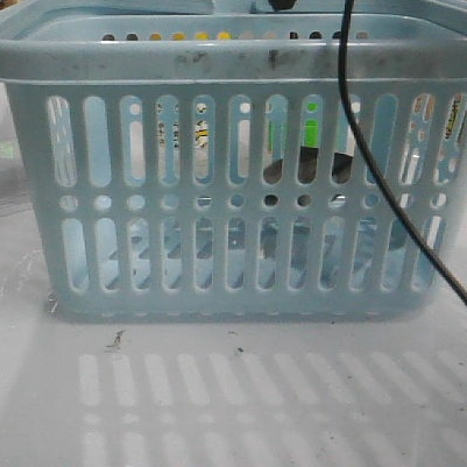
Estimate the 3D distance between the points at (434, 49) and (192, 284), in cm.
19.0
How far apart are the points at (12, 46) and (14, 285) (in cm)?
20.0
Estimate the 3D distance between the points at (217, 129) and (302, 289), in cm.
11.8
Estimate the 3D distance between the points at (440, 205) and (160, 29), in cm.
26.6
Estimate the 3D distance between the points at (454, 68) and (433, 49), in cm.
1.4
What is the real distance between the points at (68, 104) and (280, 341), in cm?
19.0
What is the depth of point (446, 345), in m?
0.348
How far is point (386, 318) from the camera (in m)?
0.373
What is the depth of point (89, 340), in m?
0.356
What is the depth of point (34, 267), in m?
0.431
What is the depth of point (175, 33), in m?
0.474
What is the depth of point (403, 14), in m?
0.458
